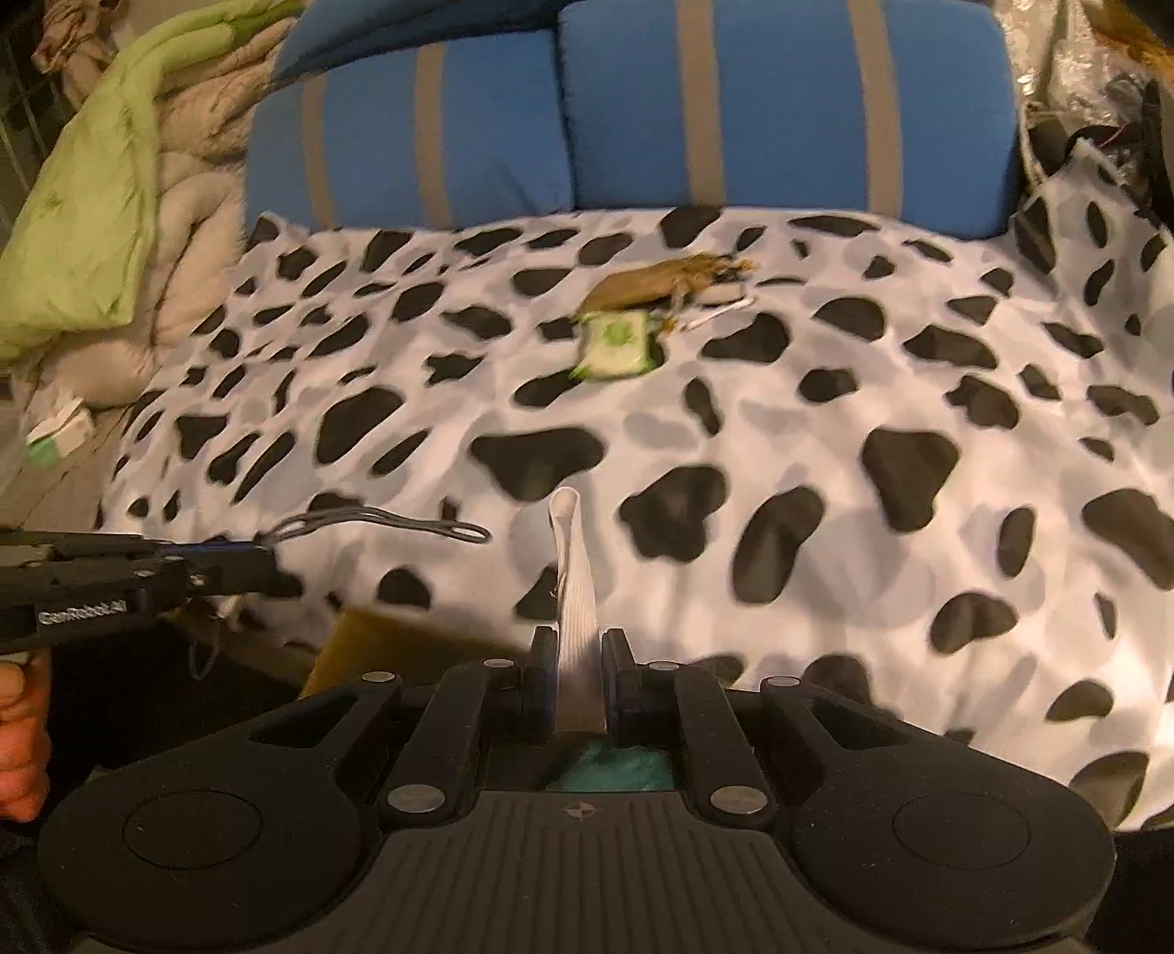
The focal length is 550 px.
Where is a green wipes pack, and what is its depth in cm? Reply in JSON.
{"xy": [613, 343], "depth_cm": 44.4}
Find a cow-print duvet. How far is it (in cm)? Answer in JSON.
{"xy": [894, 481], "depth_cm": 30.7}
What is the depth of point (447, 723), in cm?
7.4
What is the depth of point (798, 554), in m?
0.302
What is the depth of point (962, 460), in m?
0.304
